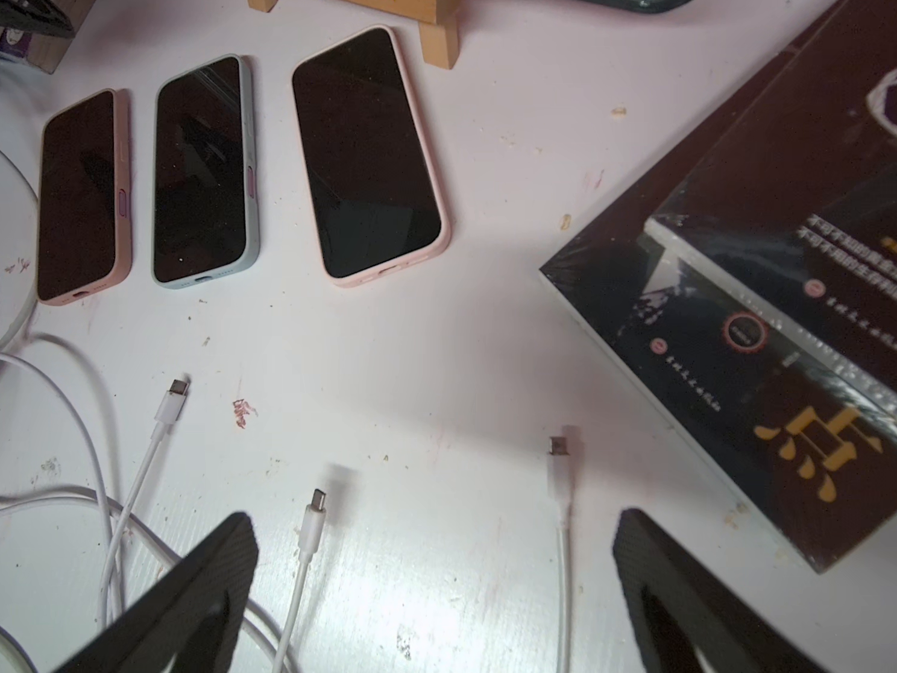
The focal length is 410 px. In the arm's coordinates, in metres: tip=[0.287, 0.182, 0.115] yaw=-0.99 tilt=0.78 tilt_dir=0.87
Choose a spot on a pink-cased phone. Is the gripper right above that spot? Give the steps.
Pink-cased phone: at (434, 249)
Going straight down, the gripper lands at: (490, 484)
Gap right in the picture ≈ -0.024 m
Gap up in the picture ≈ 0.108 m
Picture right, in the arm's axes = (cos(yaw), sin(yaw)) = (cos(-0.99), sin(-0.99)) = (0.549, -0.836)
Picture up, in the arm's axes = (-sin(yaw), cos(yaw)) = (0.836, 0.549)
Move = gap right × picture right + gap up × picture up = -0.024 × (0.549, -0.836) + 0.108 × (0.836, 0.549) = (0.077, 0.079) m
Goal = tip + move = (0.287, 0.182) + (0.077, 0.079) = (0.364, 0.261) m
Distance to move = √(0.077² + 0.079²) = 0.110 m
Lined up (within 0.02 m)? 0.110 ≥ 0.02, so no
